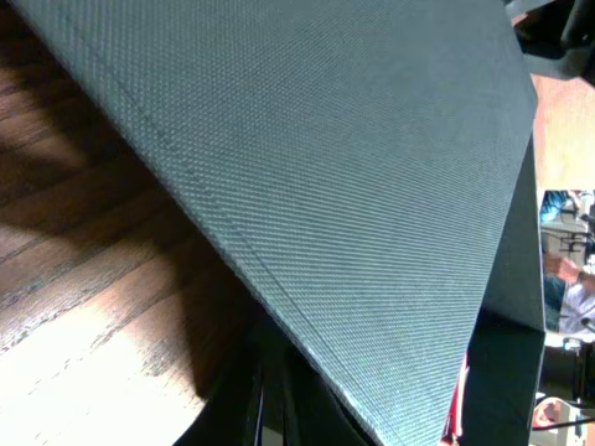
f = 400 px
What's the depth to the spot at [165, 393] (inches)? Roughly is fine. Answer in JSON.
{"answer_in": 5}

How far is the spot at [24, 107] away from the spot at [165, 393] (inches)? Roughly is fine. Answer in JSON.
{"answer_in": 4}

How far does the camera sit from the spot at [558, 217] (inches)? Roughly is fine. Answer in JSON.
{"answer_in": 93}

How far from the camera would you say the spot at [176, 410] is (inches)? Roughly is fine. Answer in JSON.
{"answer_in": 5}

